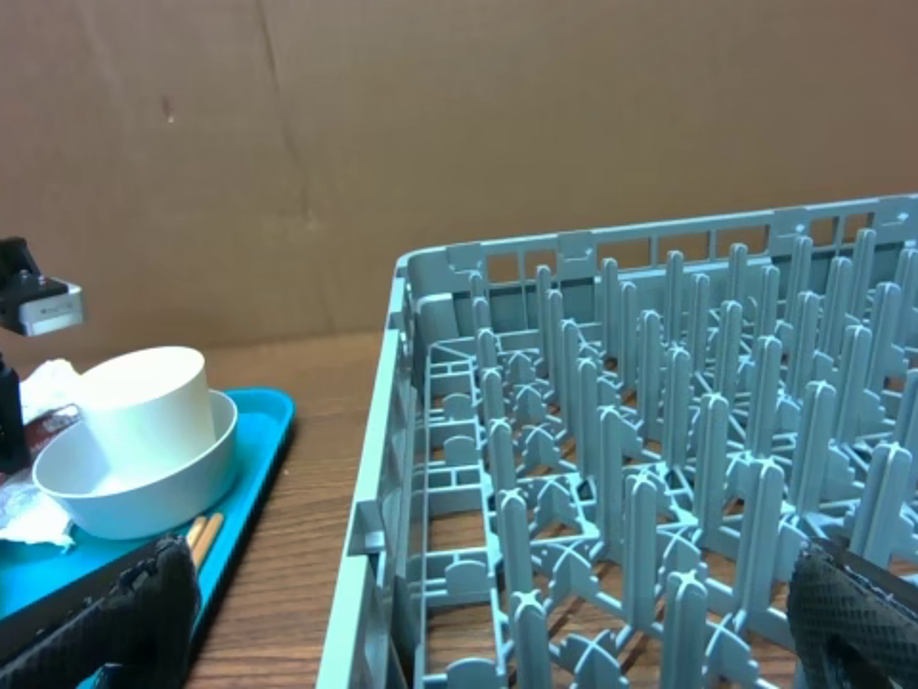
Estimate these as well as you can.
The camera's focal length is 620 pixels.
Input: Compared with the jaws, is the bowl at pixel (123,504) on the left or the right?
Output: left
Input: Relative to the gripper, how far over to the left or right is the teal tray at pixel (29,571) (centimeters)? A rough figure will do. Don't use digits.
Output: left twenty-seven centimetres
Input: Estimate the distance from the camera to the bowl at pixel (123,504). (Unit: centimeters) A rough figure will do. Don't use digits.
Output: thirty-five centimetres
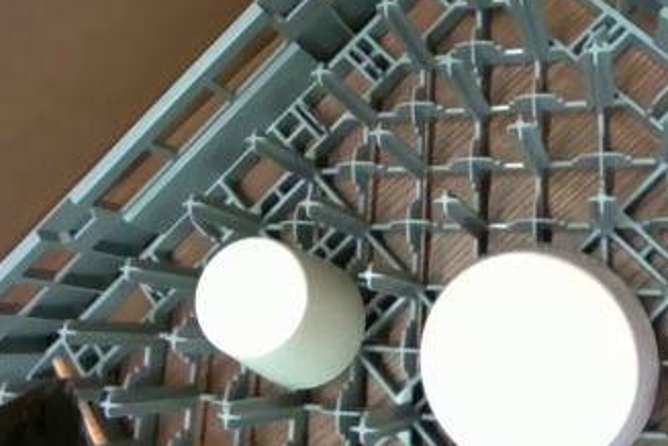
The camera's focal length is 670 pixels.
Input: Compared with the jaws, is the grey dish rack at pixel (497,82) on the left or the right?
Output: right
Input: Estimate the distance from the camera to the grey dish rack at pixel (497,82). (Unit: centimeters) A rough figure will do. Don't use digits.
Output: forty-two centimetres
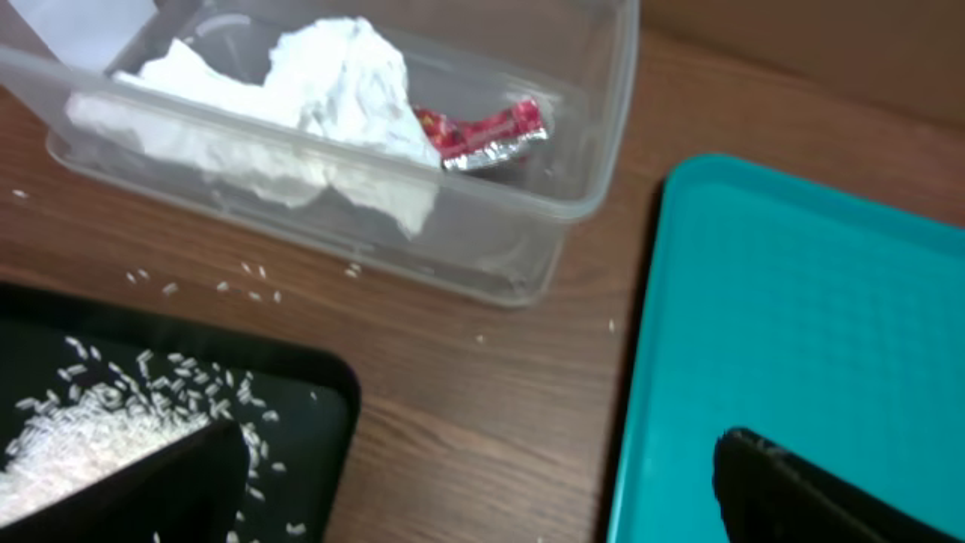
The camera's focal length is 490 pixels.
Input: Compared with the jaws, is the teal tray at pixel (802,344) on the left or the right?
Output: right
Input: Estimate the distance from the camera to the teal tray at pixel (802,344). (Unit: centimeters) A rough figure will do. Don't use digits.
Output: thirty-one centimetres
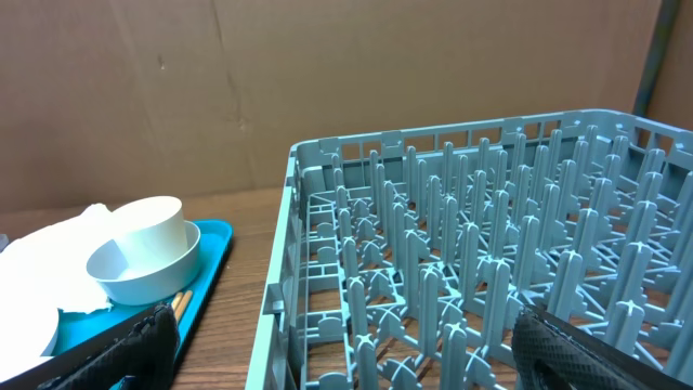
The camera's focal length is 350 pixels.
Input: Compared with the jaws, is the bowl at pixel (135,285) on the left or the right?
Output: left
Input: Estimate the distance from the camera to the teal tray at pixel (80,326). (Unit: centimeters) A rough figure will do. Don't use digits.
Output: thirty-six centimetres
